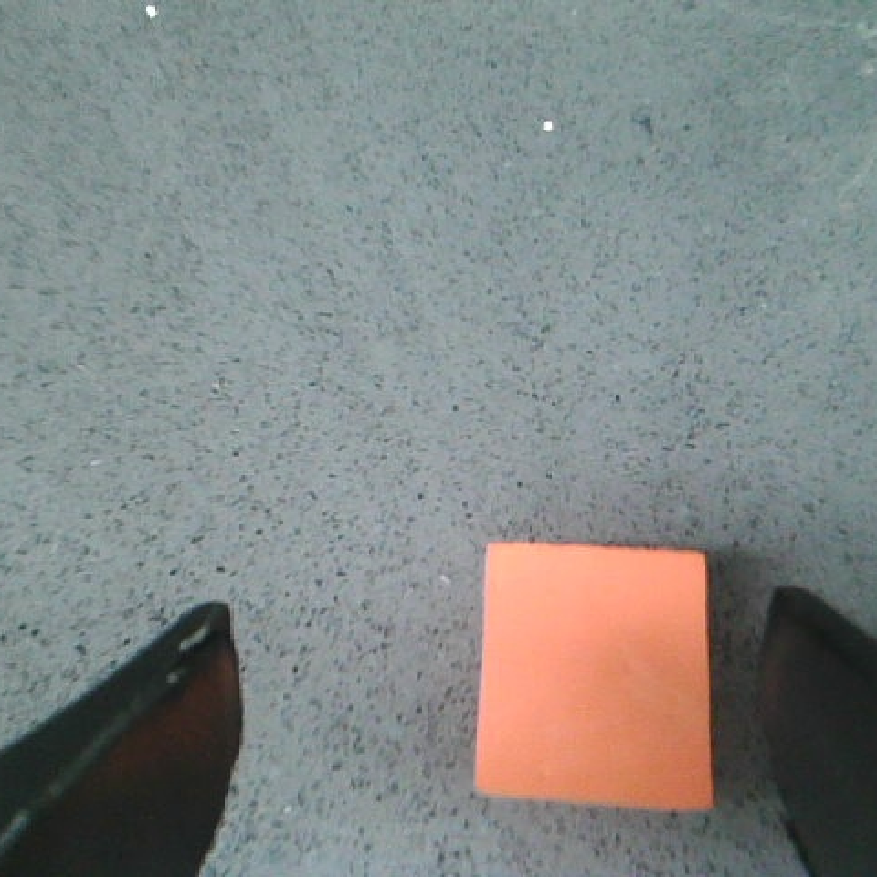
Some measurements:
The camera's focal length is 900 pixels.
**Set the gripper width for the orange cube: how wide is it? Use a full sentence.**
In reality, the orange cube is 57 millimetres wide.

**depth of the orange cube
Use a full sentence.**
From the lens, the orange cube is about 227 millimetres away.

